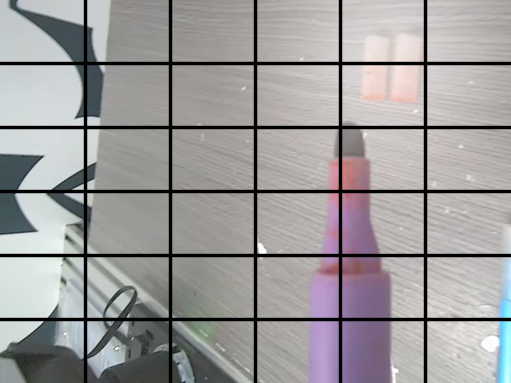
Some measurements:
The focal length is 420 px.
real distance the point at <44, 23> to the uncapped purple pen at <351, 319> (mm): 632
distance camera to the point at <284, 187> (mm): 340
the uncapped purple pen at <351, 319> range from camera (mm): 70
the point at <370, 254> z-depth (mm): 73
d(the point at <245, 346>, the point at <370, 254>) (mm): 333
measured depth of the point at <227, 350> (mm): 404
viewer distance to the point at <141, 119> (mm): 533
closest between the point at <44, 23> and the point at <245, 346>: point at <245, 346>
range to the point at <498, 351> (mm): 199
